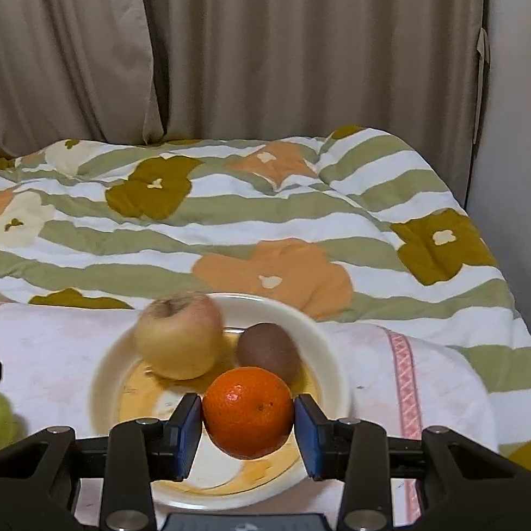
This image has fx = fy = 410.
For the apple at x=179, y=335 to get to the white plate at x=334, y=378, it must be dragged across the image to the right.
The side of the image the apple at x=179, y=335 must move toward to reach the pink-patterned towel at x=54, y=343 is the left.
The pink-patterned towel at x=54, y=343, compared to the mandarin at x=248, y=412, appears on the left side in the image.
